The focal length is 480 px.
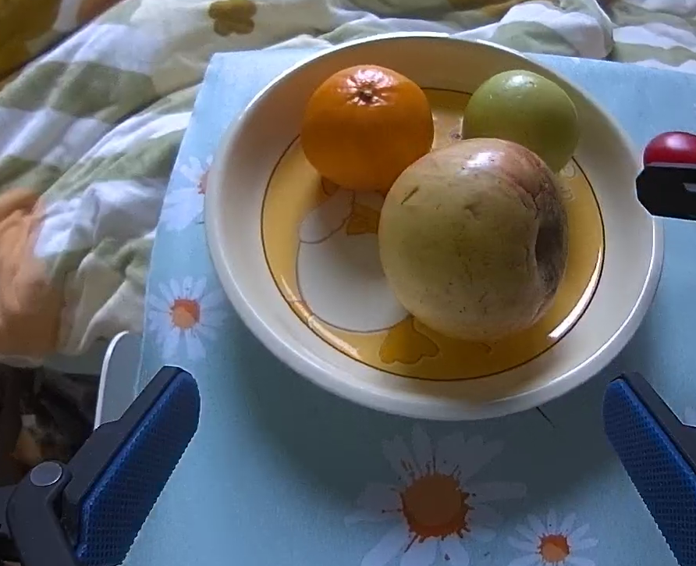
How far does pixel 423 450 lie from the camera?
178mm

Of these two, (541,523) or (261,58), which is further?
(261,58)

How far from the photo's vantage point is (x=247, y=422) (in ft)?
0.61

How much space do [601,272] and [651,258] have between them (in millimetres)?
28

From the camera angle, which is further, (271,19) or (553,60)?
(271,19)

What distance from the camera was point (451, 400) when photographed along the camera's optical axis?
0.496 ft

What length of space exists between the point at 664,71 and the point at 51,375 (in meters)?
0.83

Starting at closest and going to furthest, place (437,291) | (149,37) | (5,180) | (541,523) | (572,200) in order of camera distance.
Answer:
1. (437,291)
2. (541,523)
3. (572,200)
4. (5,180)
5. (149,37)

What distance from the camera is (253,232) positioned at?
0.682 feet

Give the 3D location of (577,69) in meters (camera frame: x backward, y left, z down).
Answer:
(-0.274, -0.153, -0.143)

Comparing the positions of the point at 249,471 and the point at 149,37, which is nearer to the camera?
the point at 249,471

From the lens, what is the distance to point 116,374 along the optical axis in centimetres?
16.1

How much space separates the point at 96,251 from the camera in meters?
0.43

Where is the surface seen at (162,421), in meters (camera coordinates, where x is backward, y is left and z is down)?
(-0.097, 0.041, 0.031)

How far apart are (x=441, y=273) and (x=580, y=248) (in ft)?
0.35

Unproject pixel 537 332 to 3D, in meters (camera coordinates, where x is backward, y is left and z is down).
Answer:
(-0.187, -0.078, 0.022)

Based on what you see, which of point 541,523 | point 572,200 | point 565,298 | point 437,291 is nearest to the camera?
point 437,291

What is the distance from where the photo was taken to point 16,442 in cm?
61.2

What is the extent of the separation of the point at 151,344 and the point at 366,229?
0.356ft

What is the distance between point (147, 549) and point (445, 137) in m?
0.24

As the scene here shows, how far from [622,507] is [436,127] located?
8.11 inches

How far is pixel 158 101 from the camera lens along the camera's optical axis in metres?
0.54

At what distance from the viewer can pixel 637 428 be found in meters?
0.09
